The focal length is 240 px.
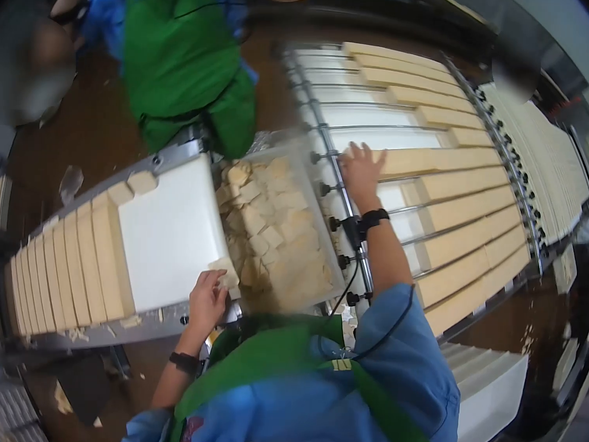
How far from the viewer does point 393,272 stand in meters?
0.413

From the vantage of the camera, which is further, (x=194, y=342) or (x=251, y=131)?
(x=251, y=131)

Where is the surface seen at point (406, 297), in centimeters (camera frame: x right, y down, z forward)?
(17.2, 11.5, 32.7)

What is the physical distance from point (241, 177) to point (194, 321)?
1.853 ft

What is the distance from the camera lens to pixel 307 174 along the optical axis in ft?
3.255

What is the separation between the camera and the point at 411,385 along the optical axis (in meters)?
0.176

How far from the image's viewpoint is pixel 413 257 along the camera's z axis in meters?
0.635

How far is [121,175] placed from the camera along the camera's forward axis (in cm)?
62.0

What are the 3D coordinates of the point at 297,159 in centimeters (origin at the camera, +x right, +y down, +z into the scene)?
(1.4, -27.6, 105.9)

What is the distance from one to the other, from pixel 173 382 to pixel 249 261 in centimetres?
52.5

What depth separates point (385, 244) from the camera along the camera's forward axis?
443 millimetres

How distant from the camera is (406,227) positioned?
65.1cm

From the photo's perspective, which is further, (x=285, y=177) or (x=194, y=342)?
(x=285, y=177)

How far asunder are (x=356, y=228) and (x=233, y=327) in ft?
1.304

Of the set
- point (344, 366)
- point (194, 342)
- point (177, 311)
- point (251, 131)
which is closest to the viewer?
point (344, 366)

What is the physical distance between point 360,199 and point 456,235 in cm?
36.3

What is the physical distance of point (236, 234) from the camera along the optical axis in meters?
0.864

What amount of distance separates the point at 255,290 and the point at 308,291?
216mm

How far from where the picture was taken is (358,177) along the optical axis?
0.551 metres

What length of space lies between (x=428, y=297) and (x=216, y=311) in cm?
52.1

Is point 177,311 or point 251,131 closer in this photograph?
point 177,311

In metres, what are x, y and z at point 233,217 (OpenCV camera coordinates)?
(-0.221, -0.013, 0.860)

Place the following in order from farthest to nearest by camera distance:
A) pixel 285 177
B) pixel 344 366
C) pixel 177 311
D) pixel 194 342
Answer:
1. pixel 285 177
2. pixel 177 311
3. pixel 194 342
4. pixel 344 366
